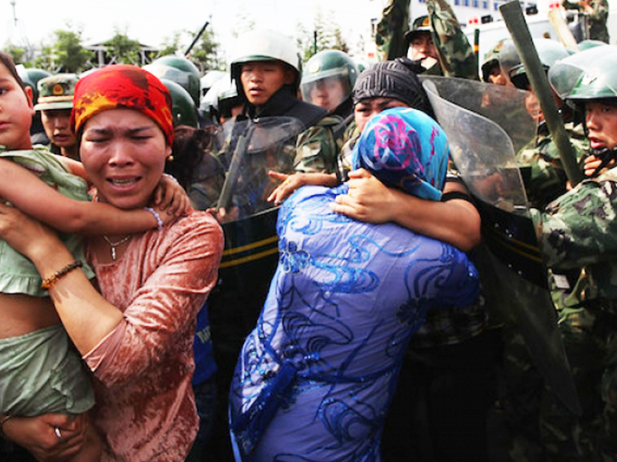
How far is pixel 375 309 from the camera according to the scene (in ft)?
6.57

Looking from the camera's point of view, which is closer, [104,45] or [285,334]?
[285,334]

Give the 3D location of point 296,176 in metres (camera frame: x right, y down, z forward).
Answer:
(-0.05, -0.24, 2.81)

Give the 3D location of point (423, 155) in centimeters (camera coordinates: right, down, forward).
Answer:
(37, -24, 204)

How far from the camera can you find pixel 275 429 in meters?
2.17

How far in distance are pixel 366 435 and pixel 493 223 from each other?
0.91 m

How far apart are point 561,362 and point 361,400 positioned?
2.90ft

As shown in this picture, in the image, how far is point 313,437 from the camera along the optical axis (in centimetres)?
211

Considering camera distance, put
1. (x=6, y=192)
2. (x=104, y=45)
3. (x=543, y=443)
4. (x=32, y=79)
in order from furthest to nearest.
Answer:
(x=104, y=45)
(x=32, y=79)
(x=543, y=443)
(x=6, y=192)

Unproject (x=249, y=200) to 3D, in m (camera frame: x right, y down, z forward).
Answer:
(-0.27, -0.14, 2.91)

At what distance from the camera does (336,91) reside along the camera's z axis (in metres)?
5.01

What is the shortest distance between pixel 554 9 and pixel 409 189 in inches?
194

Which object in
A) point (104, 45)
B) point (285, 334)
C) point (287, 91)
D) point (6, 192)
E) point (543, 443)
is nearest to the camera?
point (6, 192)

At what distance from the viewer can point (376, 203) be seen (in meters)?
2.01

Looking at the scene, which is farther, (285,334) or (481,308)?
(481,308)

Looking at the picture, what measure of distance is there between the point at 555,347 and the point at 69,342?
1.75 metres

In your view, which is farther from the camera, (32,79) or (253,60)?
(32,79)

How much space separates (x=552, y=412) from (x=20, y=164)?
9.79 ft

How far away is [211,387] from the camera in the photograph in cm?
257

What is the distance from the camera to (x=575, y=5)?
285 inches

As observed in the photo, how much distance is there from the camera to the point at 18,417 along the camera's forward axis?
1848 millimetres

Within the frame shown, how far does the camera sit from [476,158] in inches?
97.3

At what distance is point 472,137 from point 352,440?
47.4 inches
